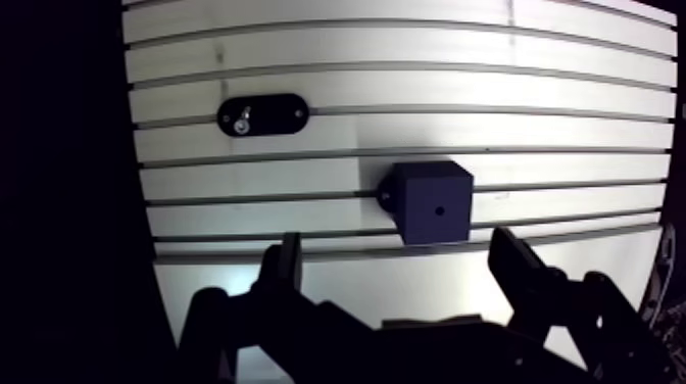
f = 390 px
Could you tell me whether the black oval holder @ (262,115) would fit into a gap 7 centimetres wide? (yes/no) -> Yes.
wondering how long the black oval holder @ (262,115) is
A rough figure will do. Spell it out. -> Eleven centimetres.
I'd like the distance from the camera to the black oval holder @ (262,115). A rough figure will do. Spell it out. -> Forty-three centimetres.
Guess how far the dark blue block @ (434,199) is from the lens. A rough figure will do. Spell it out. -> Forty centimetres.
